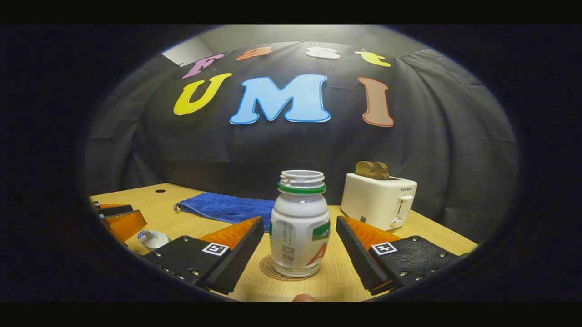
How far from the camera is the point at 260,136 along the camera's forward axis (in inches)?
20.70

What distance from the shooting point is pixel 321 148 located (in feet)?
1.659

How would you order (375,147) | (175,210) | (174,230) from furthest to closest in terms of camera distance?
(375,147) > (175,210) > (174,230)

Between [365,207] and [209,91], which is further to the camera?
[209,91]

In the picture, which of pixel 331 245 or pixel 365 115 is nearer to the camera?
pixel 331 245

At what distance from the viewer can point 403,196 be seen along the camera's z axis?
9.43 inches

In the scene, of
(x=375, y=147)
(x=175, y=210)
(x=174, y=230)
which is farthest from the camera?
(x=375, y=147)

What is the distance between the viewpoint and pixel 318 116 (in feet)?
1.596

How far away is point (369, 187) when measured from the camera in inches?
11.42

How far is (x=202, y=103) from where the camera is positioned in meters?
0.547

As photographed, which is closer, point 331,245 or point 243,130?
point 331,245

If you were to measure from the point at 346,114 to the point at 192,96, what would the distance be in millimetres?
755

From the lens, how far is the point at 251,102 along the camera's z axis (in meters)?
0.507

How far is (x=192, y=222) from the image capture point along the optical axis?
0.302m

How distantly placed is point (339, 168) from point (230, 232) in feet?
1.530

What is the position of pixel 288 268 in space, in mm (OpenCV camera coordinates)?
(0, 126, 153)

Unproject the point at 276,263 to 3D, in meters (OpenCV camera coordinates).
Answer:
(-0.015, 0.124, 0.163)

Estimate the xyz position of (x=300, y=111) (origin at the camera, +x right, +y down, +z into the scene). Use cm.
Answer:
(4.6, -27.0, 49.2)

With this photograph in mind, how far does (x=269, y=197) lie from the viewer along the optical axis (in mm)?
562

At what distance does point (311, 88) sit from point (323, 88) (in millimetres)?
48

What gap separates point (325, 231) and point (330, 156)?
1.344 feet

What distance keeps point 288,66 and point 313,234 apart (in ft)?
2.241

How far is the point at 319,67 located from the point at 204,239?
27.85 inches
